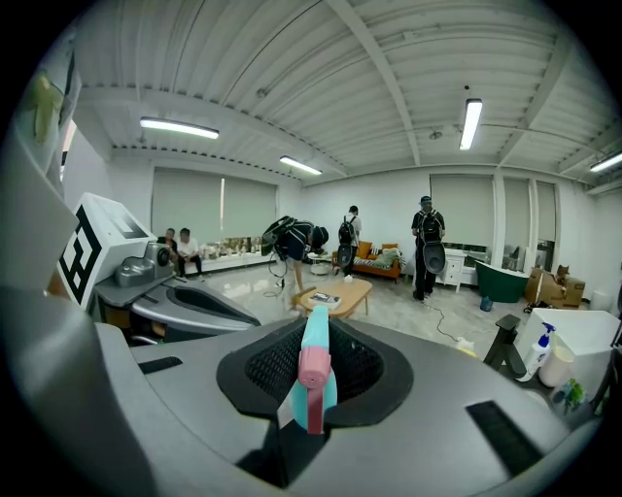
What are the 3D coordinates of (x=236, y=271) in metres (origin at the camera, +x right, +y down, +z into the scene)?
(-1.973, 0.599, 3.388)

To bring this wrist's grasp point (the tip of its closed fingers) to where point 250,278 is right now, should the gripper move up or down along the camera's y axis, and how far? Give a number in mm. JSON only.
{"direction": "down", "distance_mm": 614}

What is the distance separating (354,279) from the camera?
6.009 ft

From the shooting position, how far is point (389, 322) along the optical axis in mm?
1569

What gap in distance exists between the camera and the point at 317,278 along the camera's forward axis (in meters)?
3.281

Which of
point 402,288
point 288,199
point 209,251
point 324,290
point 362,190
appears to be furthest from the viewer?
point 288,199

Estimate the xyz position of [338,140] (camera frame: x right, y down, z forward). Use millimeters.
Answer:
(431, -2019, 2391)

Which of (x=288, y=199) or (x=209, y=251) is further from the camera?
(x=288, y=199)

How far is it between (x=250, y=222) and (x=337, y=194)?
2.690m

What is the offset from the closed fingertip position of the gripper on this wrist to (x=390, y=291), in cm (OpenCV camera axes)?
(135.5, 75.1, 233.3)

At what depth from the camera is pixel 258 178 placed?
375.2 cm

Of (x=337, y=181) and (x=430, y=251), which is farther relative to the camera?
(x=337, y=181)

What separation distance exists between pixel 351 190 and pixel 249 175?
286.8 centimetres

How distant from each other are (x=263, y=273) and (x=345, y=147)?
10.862 ft

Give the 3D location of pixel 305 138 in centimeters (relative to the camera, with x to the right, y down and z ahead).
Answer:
(-18.7, -202.6, 235.7)

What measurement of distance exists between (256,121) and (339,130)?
1.361 m

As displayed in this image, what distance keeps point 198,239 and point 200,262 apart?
77.3 centimetres

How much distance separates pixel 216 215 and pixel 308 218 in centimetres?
284.4

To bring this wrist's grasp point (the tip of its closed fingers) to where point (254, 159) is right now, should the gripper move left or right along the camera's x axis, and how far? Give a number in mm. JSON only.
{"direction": "left", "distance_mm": 1516}

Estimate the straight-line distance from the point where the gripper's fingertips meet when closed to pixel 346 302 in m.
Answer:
1.239

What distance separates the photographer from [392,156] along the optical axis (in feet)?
9.159

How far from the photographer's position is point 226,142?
2290 mm

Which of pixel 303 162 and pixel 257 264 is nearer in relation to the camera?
pixel 303 162

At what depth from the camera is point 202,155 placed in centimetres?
262.4

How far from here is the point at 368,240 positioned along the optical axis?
3.790 m

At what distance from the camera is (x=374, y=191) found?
3.570m

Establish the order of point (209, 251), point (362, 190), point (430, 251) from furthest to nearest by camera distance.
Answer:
point (362, 190) → point (209, 251) → point (430, 251)
